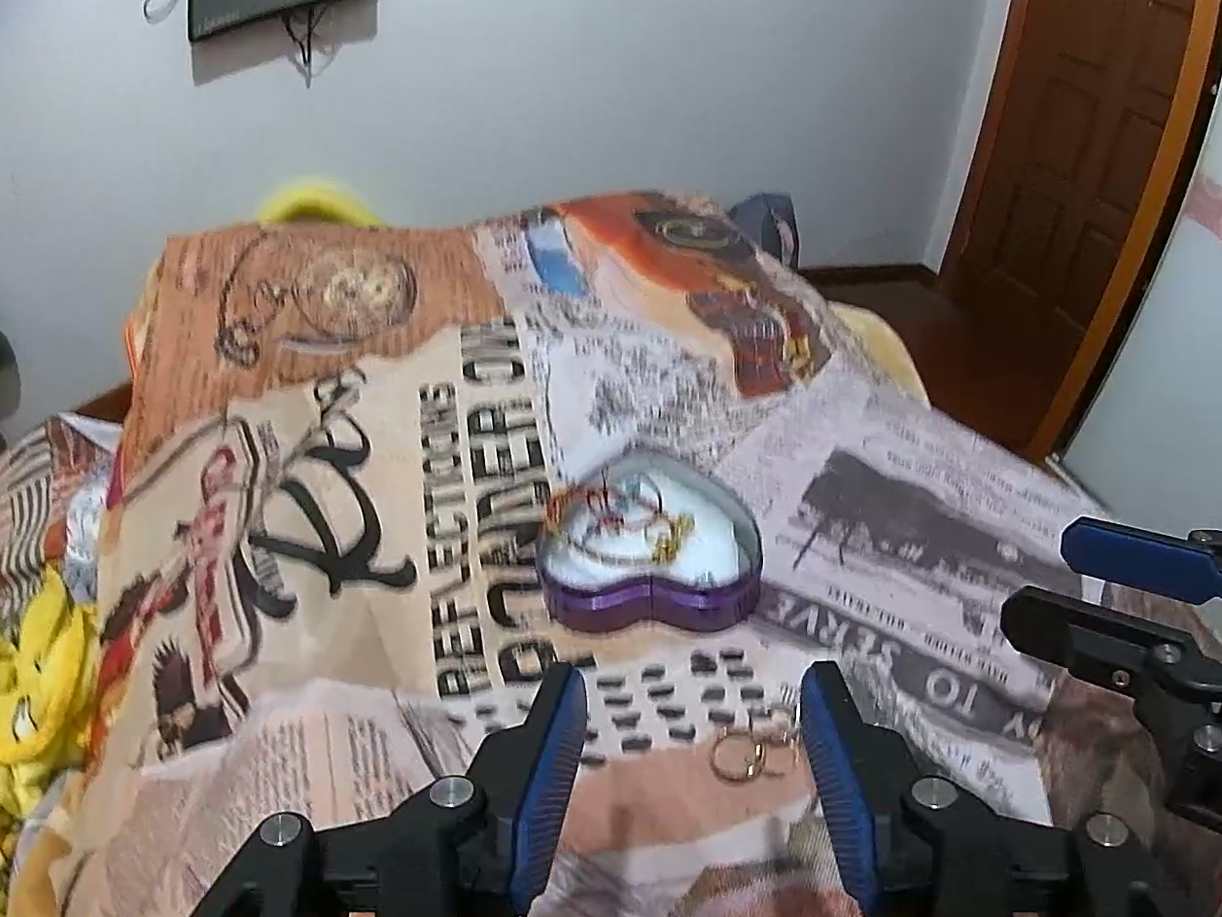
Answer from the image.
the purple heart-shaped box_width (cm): 10
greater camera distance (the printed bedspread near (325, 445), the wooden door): wooden door
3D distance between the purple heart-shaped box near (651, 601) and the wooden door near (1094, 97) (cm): 204
